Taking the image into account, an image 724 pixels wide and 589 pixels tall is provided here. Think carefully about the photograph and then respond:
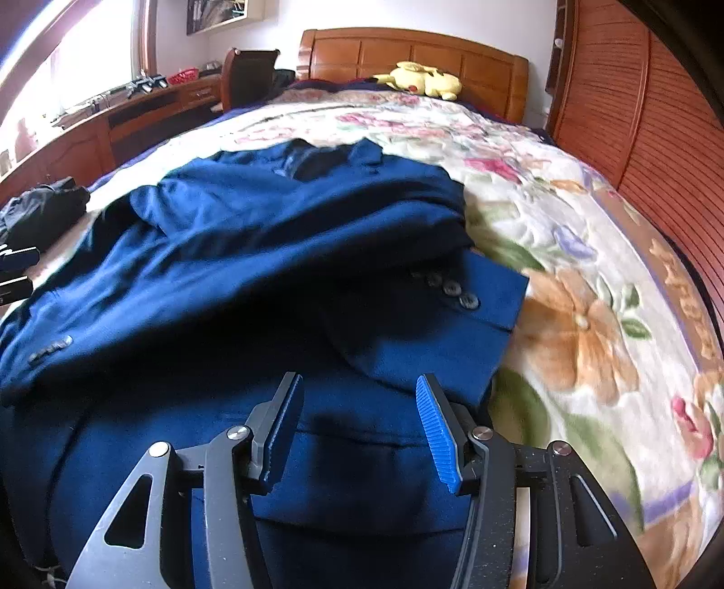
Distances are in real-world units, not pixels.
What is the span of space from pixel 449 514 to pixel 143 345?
18.4 centimetres

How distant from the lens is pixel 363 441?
12.5 centimetres

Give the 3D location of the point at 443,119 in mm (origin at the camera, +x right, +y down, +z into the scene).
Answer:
(343, -794, 961)

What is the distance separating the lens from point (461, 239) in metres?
0.20

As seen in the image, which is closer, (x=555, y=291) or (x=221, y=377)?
(x=221, y=377)

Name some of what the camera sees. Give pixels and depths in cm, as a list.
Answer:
- floral quilted bedspread (565, 235): 30.8 cm

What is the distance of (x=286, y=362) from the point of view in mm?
155

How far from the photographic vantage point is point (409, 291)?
190 mm

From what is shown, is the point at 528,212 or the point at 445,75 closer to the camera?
the point at 528,212

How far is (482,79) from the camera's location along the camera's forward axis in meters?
1.10

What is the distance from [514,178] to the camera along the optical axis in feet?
1.43

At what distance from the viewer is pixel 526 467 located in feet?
0.21

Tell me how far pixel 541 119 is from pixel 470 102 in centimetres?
47.0

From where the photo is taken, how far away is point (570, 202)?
0.40 meters

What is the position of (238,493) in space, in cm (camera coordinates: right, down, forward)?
(-2.9, 4.3, 5.3)

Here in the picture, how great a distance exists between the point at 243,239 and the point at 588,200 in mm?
599

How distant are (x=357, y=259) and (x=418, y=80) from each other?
1494mm

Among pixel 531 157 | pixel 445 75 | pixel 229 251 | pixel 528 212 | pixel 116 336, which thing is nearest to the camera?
pixel 116 336
